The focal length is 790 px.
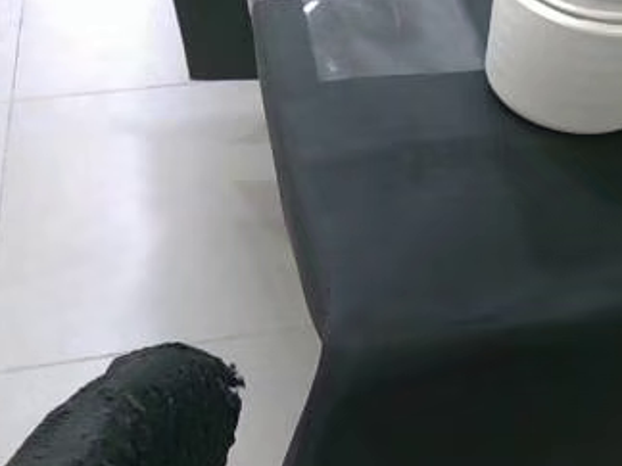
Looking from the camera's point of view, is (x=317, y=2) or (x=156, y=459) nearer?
(x=156, y=459)

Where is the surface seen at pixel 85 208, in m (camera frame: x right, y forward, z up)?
(-0.300, 1.083, 0.031)

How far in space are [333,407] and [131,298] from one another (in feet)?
2.742

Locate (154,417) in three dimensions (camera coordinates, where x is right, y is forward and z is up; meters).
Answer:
(-0.016, 0.078, -0.019)

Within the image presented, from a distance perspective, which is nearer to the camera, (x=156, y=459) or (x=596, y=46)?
(x=156, y=459)

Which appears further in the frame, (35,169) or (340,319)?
(35,169)

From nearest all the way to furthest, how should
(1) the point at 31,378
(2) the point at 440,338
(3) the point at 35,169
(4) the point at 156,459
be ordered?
1. (4) the point at 156,459
2. (2) the point at 440,338
3. (1) the point at 31,378
4. (3) the point at 35,169

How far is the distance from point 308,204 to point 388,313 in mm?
43

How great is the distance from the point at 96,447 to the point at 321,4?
23.1 cm

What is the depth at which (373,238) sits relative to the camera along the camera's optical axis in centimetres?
20.4

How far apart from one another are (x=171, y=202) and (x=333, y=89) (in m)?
0.861

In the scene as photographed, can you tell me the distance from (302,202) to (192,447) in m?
0.133

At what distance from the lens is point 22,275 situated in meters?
1.014

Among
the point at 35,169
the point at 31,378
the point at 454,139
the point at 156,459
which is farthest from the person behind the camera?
the point at 35,169

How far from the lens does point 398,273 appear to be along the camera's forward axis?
0.643ft

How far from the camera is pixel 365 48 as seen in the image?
0.260 m

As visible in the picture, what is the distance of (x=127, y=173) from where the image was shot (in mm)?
1122

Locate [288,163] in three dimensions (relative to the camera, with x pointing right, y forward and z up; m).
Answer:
(-0.006, 0.229, 0.020)

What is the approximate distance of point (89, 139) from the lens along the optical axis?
1.162 metres

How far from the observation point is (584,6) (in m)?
0.202

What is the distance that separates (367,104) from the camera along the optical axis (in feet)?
0.790

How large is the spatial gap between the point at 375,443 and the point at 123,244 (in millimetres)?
889

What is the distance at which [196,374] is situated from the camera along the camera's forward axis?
9.0cm
